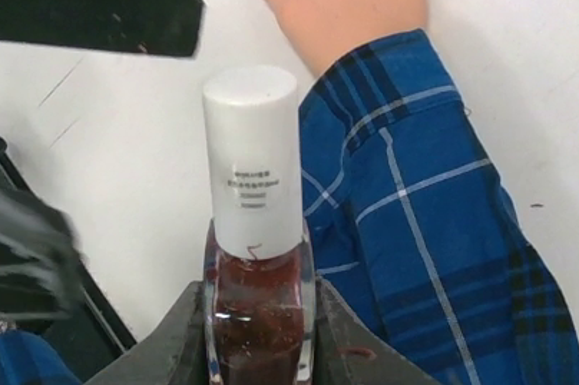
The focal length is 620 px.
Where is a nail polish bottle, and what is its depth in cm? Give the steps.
Location: (257, 249)
Edges: (206, 246), (308, 245)
Apparent size = sqrt((308 - 206)**2 + (246 - 245)**2) = 102 px
True size ~ 1.9 cm
Depth = focal length * true size / apparent size = 620 * 1.9 / 102 = 11.5 cm
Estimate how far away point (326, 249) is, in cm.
33.8
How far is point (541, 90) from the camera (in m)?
0.328
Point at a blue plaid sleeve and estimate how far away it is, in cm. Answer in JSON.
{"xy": [430, 262], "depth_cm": 27.6}
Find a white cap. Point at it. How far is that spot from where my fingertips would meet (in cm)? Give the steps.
Where the fingertips would meet: pixel (263, 292), depth ~ 14.9 cm
White cap: pixel (248, 92), depth ~ 9.4 cm
Ahead = object depth - fingertip depth = 9.4 - 14.9 = -5.5 cm
Right of the fingertips ~ -0.2 cm
Down from the fingertips ~ -3.7 cm
Straight-line distance = sqrt(ahead**2 + right**2 + down**2) = sqrt((-5.5)**2 + (-0.2)**2 + (-3.7)**2) = 6.6 cm
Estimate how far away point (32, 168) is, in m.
0.457
